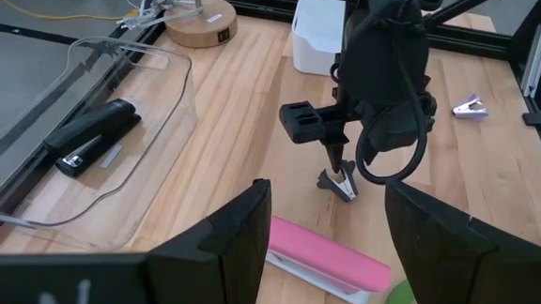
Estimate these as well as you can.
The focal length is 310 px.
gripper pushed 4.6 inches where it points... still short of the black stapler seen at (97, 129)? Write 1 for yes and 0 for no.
1
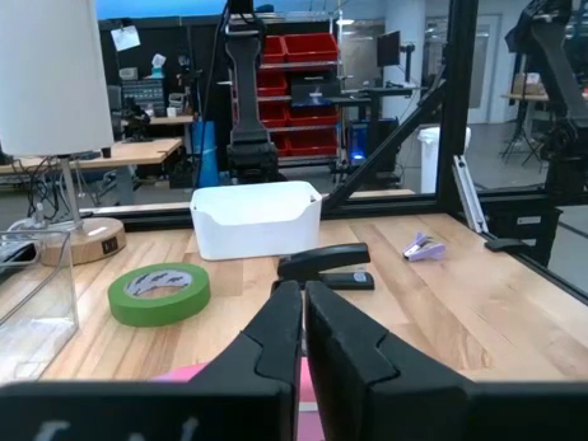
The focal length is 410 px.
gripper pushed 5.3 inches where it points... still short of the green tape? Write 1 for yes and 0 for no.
1
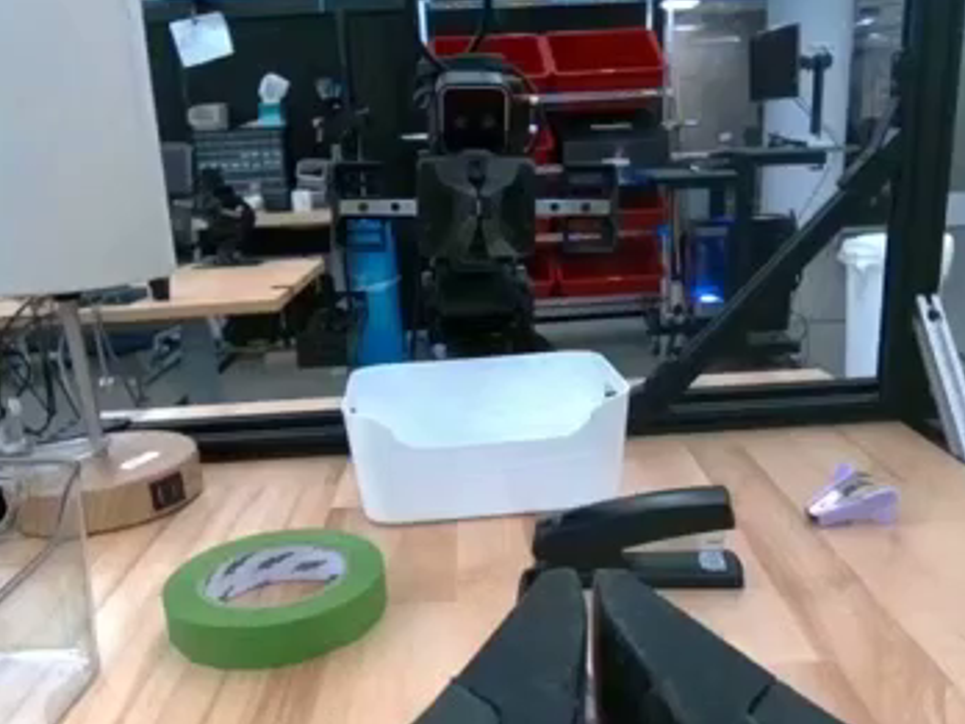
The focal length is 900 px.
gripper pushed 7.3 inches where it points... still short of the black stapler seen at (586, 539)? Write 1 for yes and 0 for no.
1
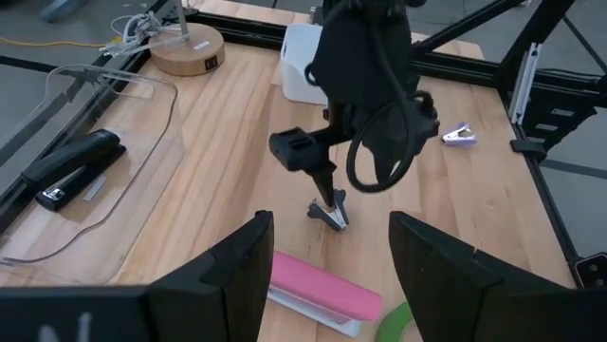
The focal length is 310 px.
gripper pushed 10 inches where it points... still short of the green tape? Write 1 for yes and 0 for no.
0
